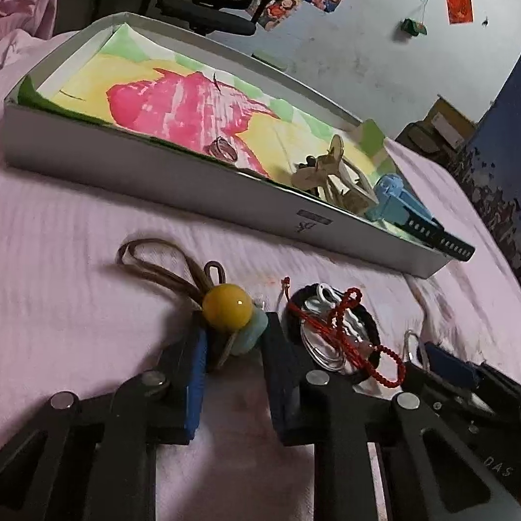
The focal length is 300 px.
* **the yellow-bead charm span across:** 0.017m
* **the yellow-bead charm depth (from camera):** 0.100m
